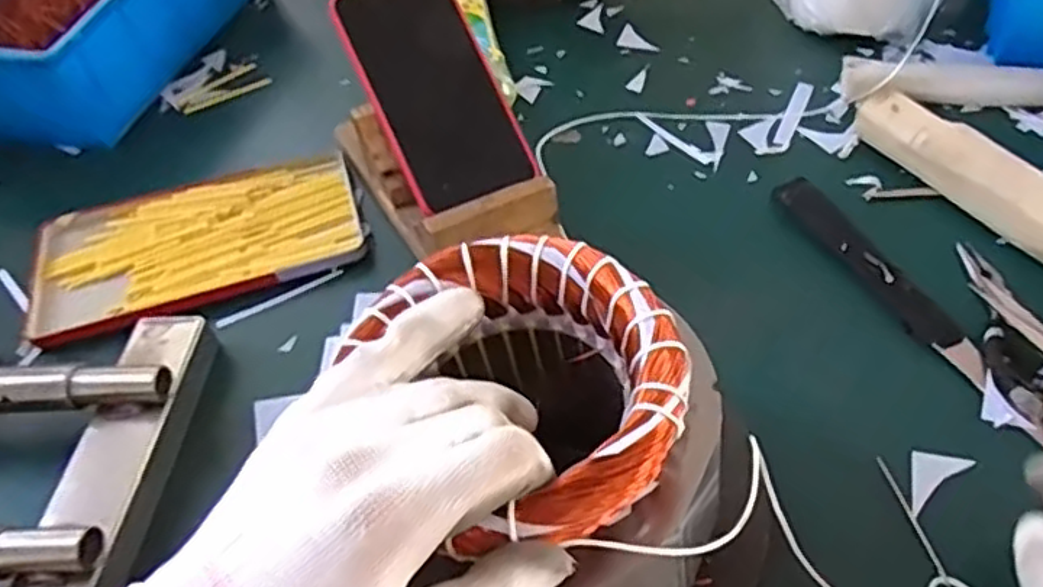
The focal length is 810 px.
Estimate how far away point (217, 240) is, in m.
0.526
